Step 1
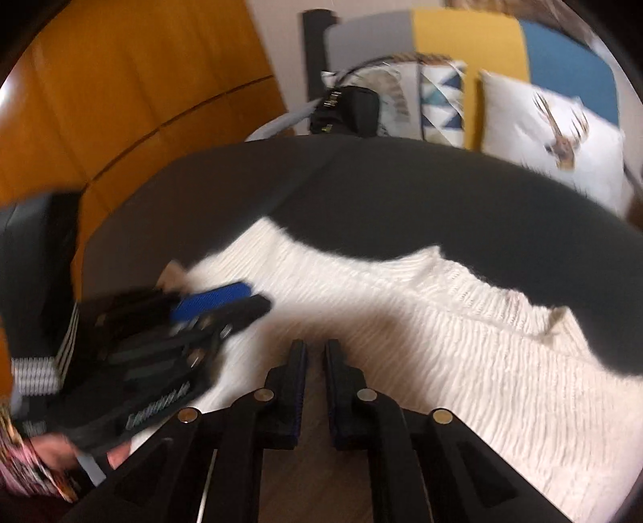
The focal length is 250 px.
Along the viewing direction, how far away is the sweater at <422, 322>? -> Around 12.5 cm.
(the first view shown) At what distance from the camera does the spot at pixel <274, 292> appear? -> Around 15.8 cm.
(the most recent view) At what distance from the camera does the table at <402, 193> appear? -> Around 24.1 cm.
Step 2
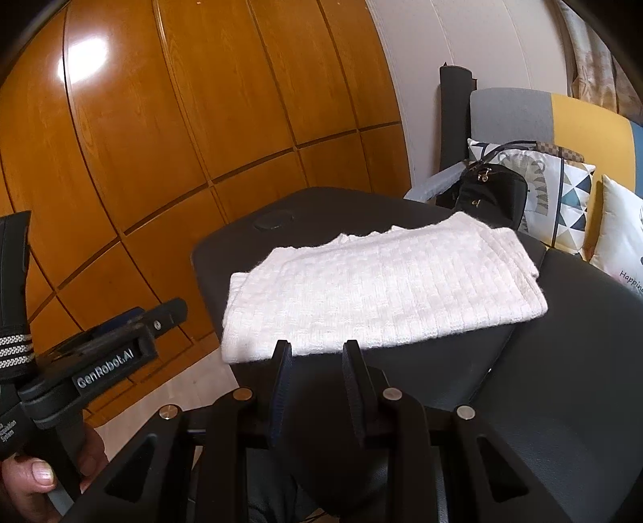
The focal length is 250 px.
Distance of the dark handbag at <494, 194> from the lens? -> Around 60.6 cm.
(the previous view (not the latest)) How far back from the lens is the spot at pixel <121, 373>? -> Around 7.7 cm.
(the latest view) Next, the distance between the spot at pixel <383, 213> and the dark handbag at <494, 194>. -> Around 42.2 cm.
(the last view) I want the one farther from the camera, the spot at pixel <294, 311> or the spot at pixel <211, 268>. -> The spot at pixel <211, 268>.
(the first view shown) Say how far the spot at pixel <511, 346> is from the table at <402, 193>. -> Around 19.1 cm.
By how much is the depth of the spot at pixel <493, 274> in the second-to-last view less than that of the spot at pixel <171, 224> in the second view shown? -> 61.4 cm.
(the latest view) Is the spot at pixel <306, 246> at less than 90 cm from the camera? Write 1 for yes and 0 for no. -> 1
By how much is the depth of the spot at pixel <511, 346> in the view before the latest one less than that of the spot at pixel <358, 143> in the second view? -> 99.8 cm.
